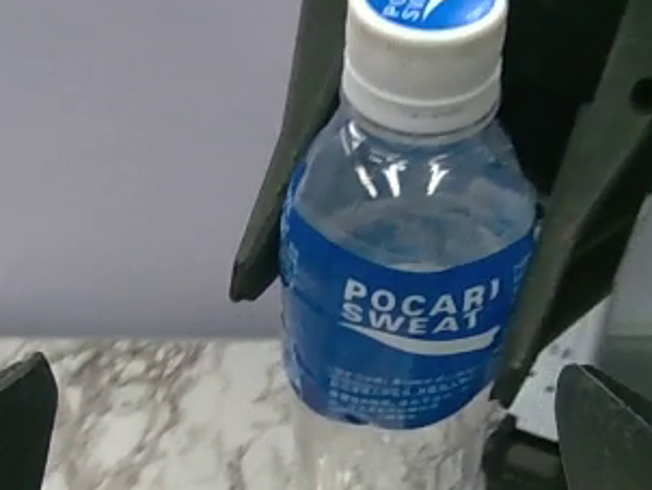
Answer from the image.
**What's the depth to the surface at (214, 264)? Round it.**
The camera is separated from the surface at (214, 264) by 96 centimetres.

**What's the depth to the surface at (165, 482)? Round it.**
The camera is separated from the surface at (165, 482) by 80 centimetres.

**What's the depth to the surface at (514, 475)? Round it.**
The camera is separated from the surface at (514, 475) by 64 centimetres.

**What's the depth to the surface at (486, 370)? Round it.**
The camera is separated from the surface at (486, 370) by 20 centimetres.

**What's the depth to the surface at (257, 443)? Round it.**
The camera is separated from the surface at (257, 443) by 84 centimetres.

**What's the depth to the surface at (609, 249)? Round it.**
The camera is separated from the surface at (609, 249) by 23 centimetres.

